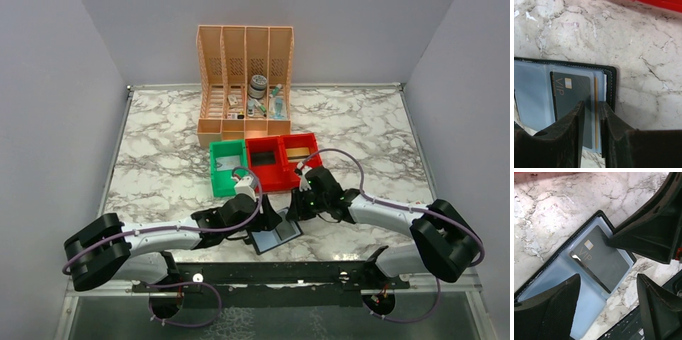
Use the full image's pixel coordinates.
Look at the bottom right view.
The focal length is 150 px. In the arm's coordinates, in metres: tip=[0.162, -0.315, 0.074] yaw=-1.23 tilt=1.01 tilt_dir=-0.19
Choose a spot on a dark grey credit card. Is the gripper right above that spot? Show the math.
Dark grey credit card: pixel (602, 260)
Going straight down, the gripper lands at: (583, 270)
Error right in the image ≈ 0.028 m
Error up in the image ≈ 0.013 m
Image right, in the arm's axes = (cos(yaw), sin(yaw)) = (cos(-1.23), sin(-1.23)) = (0.334, -0.942)
Image up, in the arm's axes = (-sin(yaw), cos(yaw)) = (0.942, 0.334)
Move = error right × image right + error up × image up = 0.028 × (0.334, -0.942) + 0.013 × (0.942, 0.334) = (0.022, -0.022) m
Target = tip + move = (0.162, -0.315) + (0.022, -0.022) = (0.184, -0.337) m
Distance to move = √(0.022² + (-0.022)²) = 0.031 m
Lined up (within 0.02 m)? 0.031 ≥ 0.02, so no
